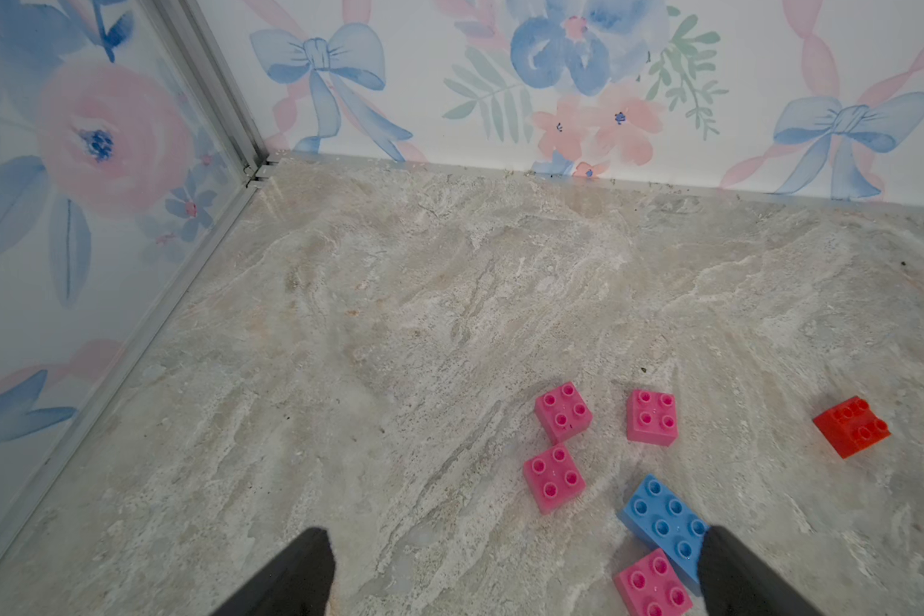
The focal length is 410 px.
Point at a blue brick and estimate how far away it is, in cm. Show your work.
Position in the image: (656, 514)
Endpoints: (660, 547), (694, 514)
Apparent size = √((694 − 660)² + (547 − 514)²) = 47 px
Real size ≈ 3.1 cm
Depth = focal length × real size ÷ apparent size = 410 × 3.1 ÷ 47 = 27.0 cm
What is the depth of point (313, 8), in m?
0.404
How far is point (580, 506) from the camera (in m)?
0.283
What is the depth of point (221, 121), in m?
0.467
